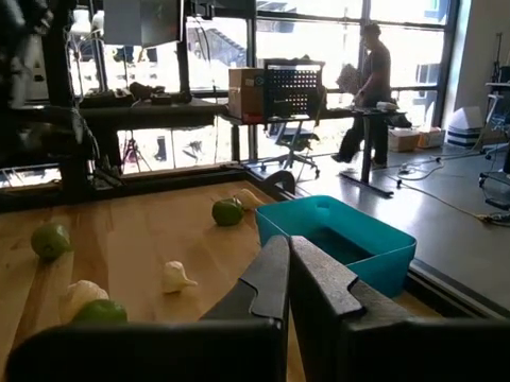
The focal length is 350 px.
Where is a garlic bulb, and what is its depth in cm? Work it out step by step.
Pixel: (174, 279)
Endpoints: (170, 261), (181, 290)
Apparent size = √((181 − 170)² + (290 − 261)²) = 31 px
Actual size ≈ 3.6 cm
Depth = focal length × actual size ÷ apparent size = 350 × 3.6 ÷ 31 = 40.6 cm
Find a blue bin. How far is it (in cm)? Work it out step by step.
Pixel: (368, 245)
Endpoints: (260, 207), (408, 266)
Apparent size = √((408 − 260)² + (266 − 207)²) = 159 px
Actual size ≈ 20.4 cm
Depth = focal length × actual size ÷ apparent size = 350 × 20.4 ÷ 159 = 44.9 cm
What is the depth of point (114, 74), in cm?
308.6
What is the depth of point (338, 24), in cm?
384.2
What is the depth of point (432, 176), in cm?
374.7
